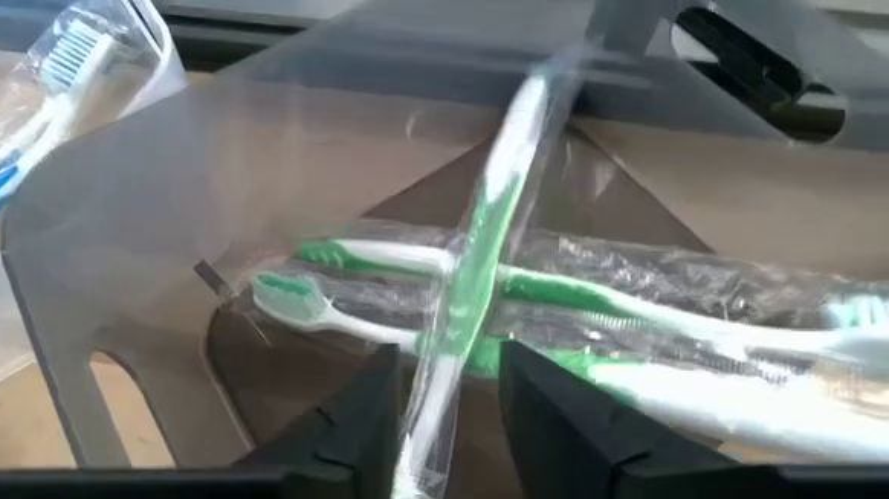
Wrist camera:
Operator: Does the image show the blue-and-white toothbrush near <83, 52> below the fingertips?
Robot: No.
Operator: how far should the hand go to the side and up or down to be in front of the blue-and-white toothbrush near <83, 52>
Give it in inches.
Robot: Left 5.6 inches, up 2.7 inches.
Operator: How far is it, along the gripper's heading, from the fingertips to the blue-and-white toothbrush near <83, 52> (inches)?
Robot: 4.7 inches.
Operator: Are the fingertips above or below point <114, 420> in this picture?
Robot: Above.
